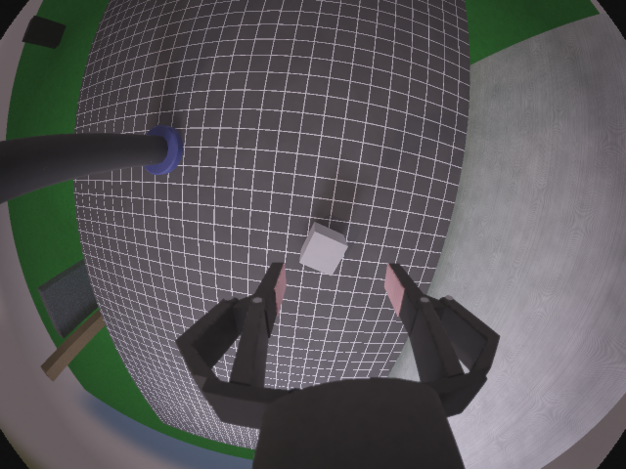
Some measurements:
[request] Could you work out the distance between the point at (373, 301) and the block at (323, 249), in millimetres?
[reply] 177 millimetres
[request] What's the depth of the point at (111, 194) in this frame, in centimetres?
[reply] 35.6 centimetres
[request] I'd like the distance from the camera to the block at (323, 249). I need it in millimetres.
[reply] 335 millimetres
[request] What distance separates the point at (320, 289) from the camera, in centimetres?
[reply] 41.8 centimetres
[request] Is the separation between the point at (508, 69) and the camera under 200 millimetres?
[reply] no
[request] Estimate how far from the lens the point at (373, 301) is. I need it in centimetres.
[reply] 42.8 centimetres
